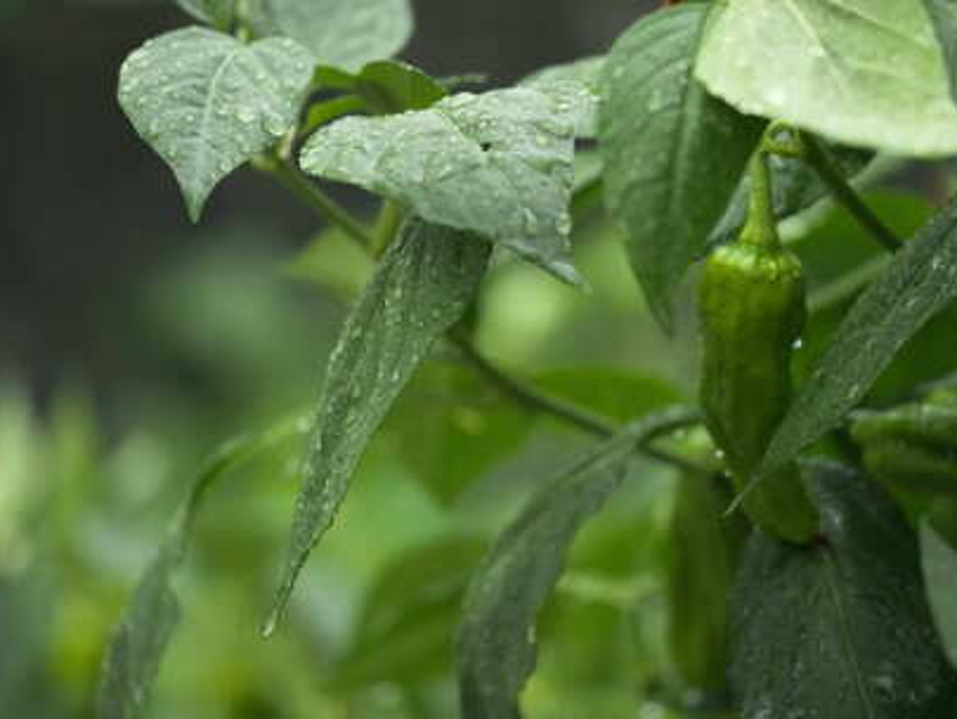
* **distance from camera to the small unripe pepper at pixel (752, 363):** 22.8 inches
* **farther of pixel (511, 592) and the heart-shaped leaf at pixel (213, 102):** pixel (511, 592)
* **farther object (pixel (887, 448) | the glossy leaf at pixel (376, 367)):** pixel (887, 448)
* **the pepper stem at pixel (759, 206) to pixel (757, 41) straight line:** 2.4 inches
